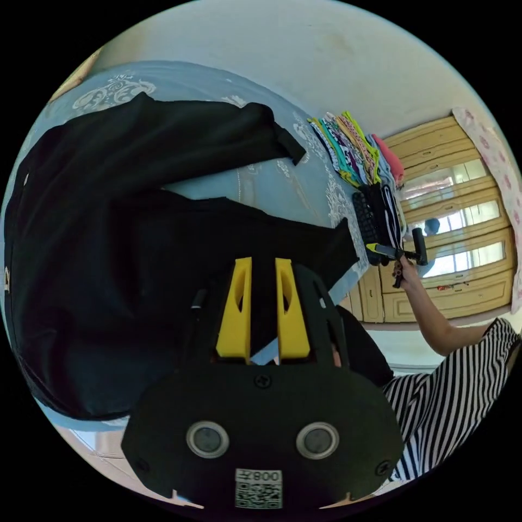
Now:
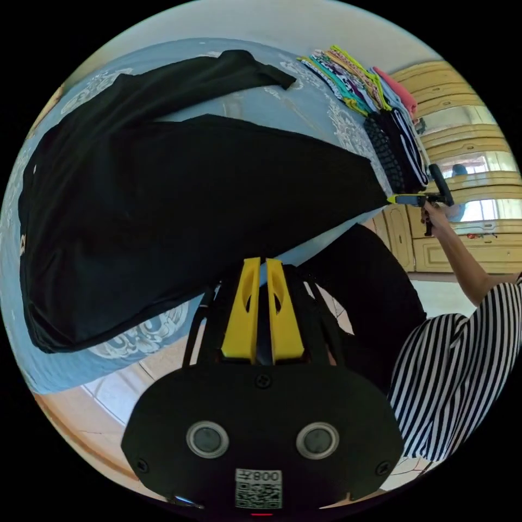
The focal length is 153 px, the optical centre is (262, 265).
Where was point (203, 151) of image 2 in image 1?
[219, 255]
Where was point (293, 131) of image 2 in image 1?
[295, 222]
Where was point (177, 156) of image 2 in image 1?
[195, 258]
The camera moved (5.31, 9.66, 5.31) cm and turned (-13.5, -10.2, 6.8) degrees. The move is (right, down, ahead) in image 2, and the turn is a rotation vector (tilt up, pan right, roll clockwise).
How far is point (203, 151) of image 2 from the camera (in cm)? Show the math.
Match in image 1: (219, 255)
Lens distortion: too large to triangulate
Estimated depth ≈ 17.0 cm
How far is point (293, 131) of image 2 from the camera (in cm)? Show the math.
Match in image 1: (295, 222)
Lens distortion: too large to triangulate
Estimated depth ≈ 25.5 cm
